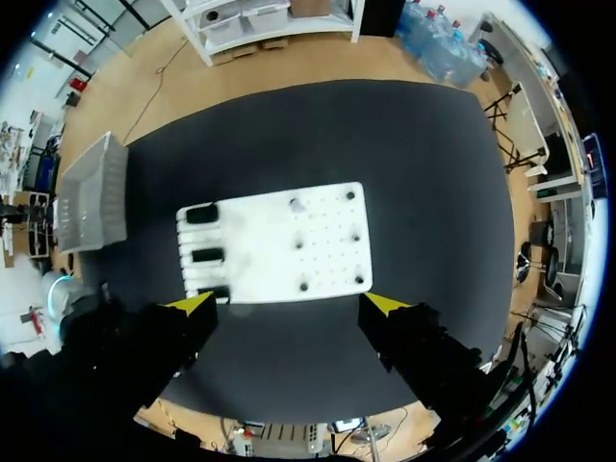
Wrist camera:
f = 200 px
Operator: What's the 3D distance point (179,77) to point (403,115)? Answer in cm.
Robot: 181.0
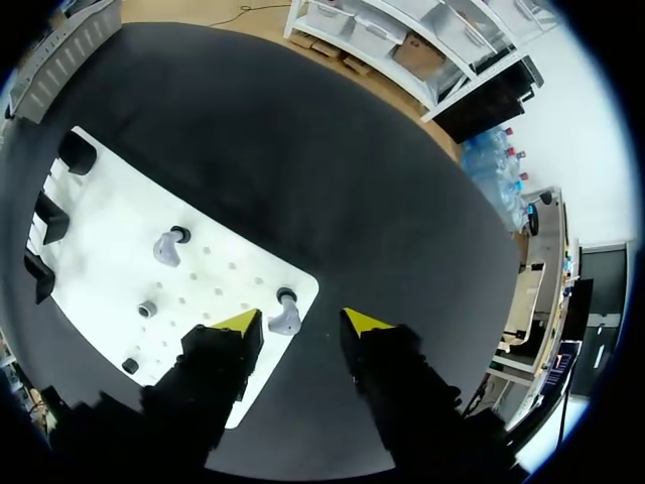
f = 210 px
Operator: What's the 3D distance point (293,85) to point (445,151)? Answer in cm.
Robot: 18.5
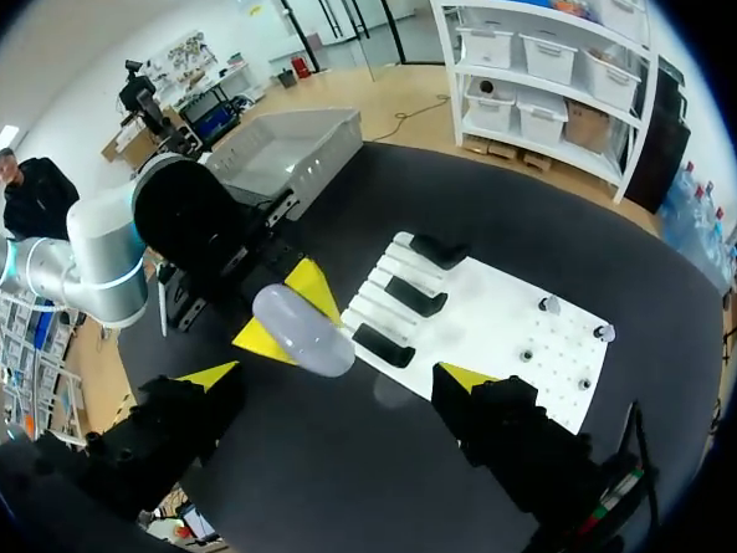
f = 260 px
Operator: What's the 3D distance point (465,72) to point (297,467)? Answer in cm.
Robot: 164.8
